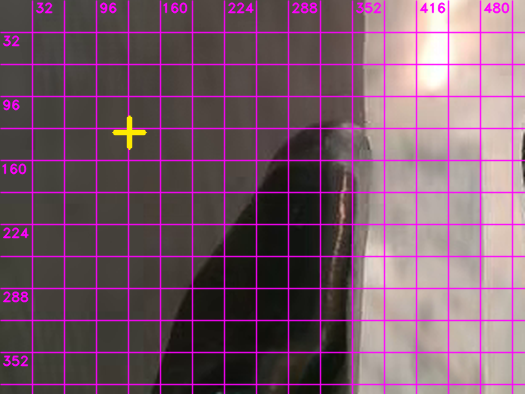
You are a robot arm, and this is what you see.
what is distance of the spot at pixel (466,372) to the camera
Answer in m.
0.792
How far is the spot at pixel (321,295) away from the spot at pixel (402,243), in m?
0.752
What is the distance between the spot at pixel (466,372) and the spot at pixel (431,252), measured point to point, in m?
0.150
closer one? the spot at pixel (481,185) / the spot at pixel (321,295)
spot at pixel (321,295)
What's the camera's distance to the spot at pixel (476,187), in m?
0.836
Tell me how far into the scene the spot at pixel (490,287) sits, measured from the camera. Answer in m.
0.819
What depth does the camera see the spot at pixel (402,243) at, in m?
0.796
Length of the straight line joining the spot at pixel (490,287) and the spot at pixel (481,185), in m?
0.128
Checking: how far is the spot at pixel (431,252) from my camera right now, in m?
0.805
